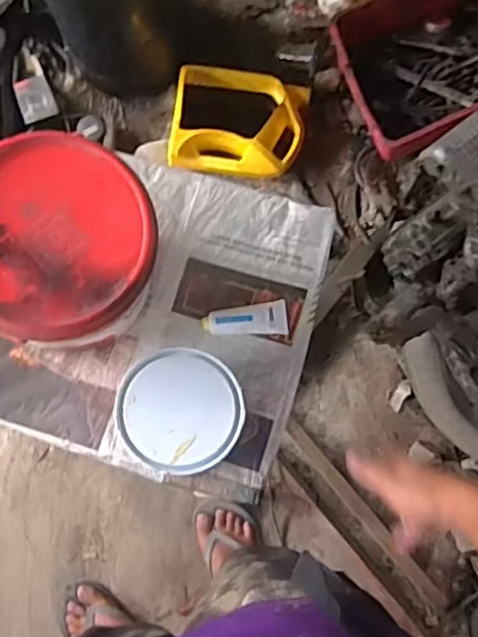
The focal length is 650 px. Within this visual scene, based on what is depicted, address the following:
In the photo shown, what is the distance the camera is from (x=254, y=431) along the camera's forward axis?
70.1 cm

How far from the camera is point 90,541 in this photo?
1.406 m

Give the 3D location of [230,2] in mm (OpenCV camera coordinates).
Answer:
(-22, -777, 1574)

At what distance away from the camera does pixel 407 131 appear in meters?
1.430

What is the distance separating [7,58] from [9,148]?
106.7 cm

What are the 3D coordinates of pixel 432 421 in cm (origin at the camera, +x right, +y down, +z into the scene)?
(41.5, 22.2, 142.3)

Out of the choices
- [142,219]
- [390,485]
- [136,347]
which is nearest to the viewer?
[142,219]

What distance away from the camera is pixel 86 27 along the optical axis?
128.1cm

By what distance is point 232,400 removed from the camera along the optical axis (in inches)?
24.64

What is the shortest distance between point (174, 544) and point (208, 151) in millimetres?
864

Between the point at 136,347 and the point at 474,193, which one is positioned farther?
the point at 474,193

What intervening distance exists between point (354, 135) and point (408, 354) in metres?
0.544

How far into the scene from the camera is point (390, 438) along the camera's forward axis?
1.476 m

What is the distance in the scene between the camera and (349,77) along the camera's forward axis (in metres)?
1.452

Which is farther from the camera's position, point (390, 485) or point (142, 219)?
point (390, 485)

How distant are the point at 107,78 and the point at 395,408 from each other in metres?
1.000

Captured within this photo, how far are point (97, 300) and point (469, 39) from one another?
1.324 metres

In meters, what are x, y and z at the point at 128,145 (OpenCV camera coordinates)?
(-0.268, -0.420, 1.546)

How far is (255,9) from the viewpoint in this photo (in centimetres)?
157.2

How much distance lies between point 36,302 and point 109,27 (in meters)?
0.952

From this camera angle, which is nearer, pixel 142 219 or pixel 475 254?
pixel 142 219

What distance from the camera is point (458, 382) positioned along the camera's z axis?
4.309ft

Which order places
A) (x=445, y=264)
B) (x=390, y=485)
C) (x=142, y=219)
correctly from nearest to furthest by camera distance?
(x=142, y=219) → (x=390, y=485) → (x=445, y=264)
